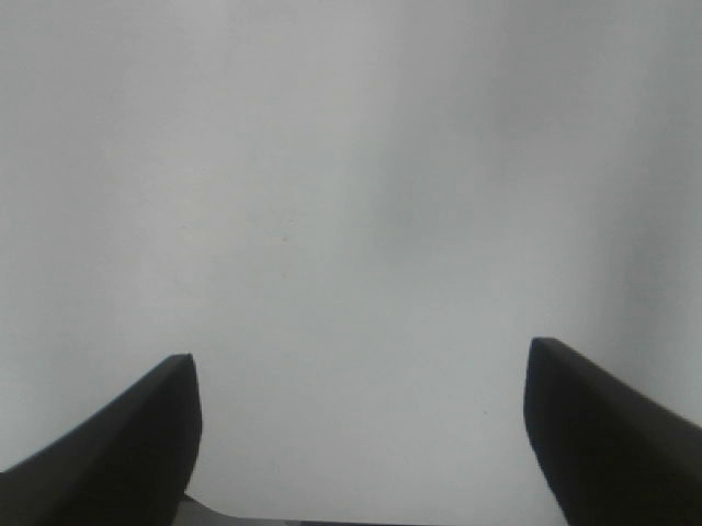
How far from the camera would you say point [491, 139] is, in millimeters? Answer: 323 mm
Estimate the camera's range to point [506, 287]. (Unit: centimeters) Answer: 33.9 cm
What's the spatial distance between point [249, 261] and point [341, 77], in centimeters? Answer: 12.0 cm
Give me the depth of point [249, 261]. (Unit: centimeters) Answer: 32.9 cm
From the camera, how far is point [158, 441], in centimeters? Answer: 9.8 cm
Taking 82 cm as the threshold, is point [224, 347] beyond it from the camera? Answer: no
